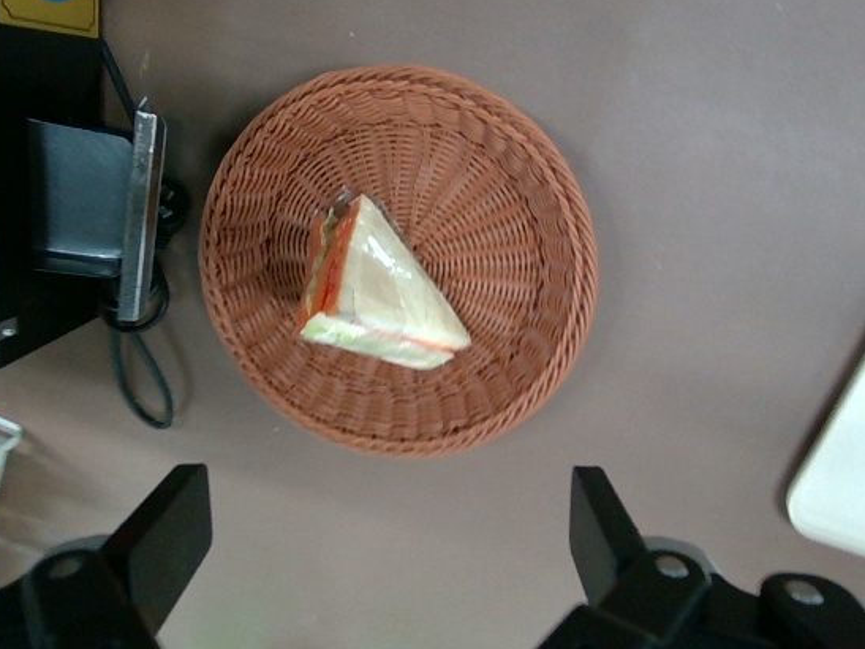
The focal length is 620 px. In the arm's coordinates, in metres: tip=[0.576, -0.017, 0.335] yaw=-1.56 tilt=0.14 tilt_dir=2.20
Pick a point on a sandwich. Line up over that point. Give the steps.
Sandwich: pixel (381, 293)
Going straight down, the gripper lands at: (470, 243)
Offset right in the picture ≈ -0.053 m
Offset up in the picture ≈ -0.018 m
Picture right, in the arm's axes = (cos(yaw), sin(yaw)) = (cos(-1.56), sin(-1.56)) = (0.011, -1.000)
Picture up, in the arm's axes = (-sin(yaw), cos(yaw)) = (1.000, 0.011)
Move = offset right × picture right + offset up × picture up = -0.053 × (0.011, -1.000) + (-0.018) × (1.000, 0.011) = (-0.019, 0.053) m
New position = tip + move = (0.576, -0.017) + (-0.019, 0.053) = (0.557, 0.036) m
Length of the move = √((-0.019)² + 0.053²) = 0.056 m
Lined up to begin with (within 0.02 m)? 0.056 ≥ 0.02, so no
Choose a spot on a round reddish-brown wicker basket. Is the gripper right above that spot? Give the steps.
Round reddish-brown wicker basket: pixel (517, 204)
Going straight down, the gripper lands at: (470, 243)
Offset right in the picture ≈ 0.035 m
Offset up in the picture ≈ 0.030 m
Picture right, in the arm's axes = (cos(yaw), sin(yaw)) = (cos(-1.56), sin(-1.56)) = (0.011, -1.000)
Picture up, in the arm's axes = (-sin(yaw), cos(yaw)) = (1.000, 0.011)
Move = offset right × picture right + offset up × picture up = 0.035 × (0.011, -1.000) + 0.030 × (1.000, 0.011) = (0.030, -0.035) m
New position = tip + move = (0.576, -0.017) + (0.030, -0.035) = (0.606, -0.052) m
Length of the move = √(0.030² + (-0.035)²) = 0.046 m
Lined up (within 0.02 m)? 0.046 ≥ 0.02, so no
